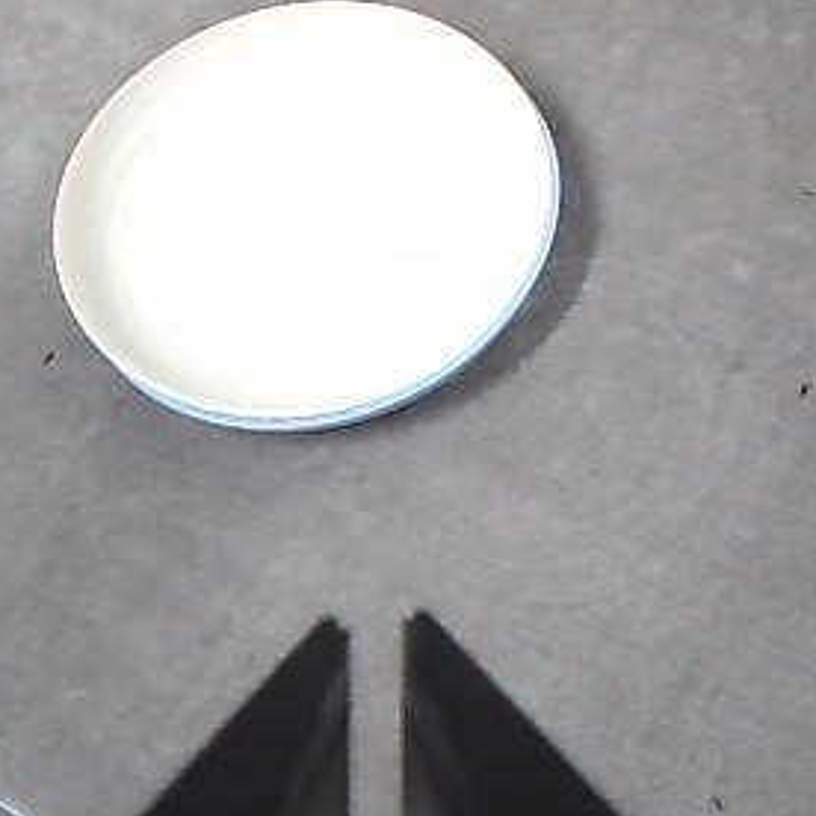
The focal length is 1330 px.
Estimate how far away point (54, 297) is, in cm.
57.1
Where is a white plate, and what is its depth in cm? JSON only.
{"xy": [303, 226], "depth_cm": 54.2}
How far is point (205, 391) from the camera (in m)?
0.504
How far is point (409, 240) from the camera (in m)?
0.526
